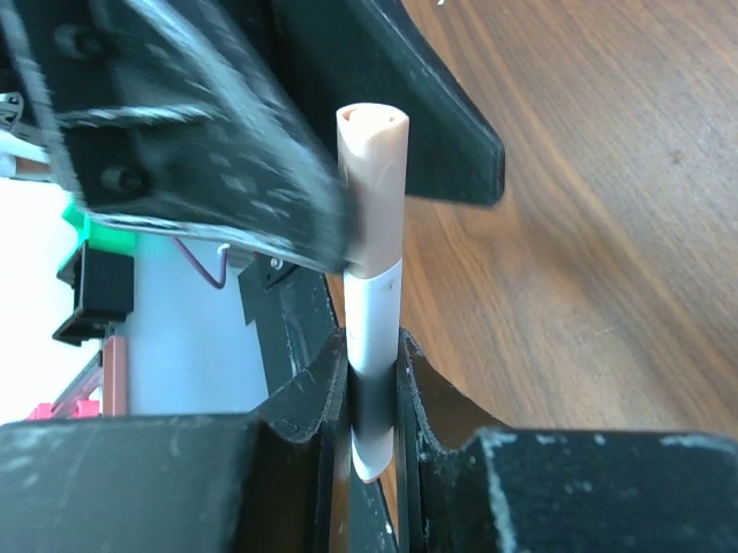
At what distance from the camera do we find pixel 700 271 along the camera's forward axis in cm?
23.4

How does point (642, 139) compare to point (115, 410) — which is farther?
point (115, 410)

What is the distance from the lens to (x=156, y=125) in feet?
0.34

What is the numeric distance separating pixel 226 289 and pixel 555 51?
0.42m

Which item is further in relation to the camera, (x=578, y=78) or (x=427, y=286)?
(x=427, y=286)

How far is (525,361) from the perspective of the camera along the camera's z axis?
0.29m

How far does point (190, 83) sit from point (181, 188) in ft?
0.09

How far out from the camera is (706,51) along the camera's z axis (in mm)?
249

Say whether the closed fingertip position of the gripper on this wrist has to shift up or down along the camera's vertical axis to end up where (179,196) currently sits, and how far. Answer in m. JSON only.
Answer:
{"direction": "up", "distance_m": 0.038}

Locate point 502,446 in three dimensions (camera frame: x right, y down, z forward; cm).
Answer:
(0.9, 1.2, 3.3)

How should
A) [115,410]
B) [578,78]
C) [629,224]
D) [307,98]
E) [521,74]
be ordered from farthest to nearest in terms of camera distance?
[115,410], [521,74], [578,78], [629,224], [307,98]

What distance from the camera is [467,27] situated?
1.207 ft

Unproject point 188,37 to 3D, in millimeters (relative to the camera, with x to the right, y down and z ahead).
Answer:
(-34, -45, 81)

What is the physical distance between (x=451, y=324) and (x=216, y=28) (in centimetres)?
27.8

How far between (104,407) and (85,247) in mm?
250

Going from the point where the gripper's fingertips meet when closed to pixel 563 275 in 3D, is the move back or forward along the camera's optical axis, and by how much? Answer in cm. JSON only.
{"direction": "forward", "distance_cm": 13.3}

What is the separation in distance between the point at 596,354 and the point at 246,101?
249 mm

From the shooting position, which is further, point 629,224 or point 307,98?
point 629,224

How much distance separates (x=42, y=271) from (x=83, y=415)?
743 mm

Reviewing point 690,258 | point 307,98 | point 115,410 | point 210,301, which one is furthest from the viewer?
point 115,410

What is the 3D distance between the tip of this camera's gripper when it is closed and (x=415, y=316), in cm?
20.8

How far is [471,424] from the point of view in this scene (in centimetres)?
7.6

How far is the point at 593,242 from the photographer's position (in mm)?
273

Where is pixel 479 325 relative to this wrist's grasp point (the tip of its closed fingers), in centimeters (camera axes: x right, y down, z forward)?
(7.2, 1.1, 16.8)

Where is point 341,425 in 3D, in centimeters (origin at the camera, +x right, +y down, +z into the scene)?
(-0.7, 2.7, 8.7)

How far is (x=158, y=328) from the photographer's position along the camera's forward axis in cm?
65.8

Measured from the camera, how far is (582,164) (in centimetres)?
28.5
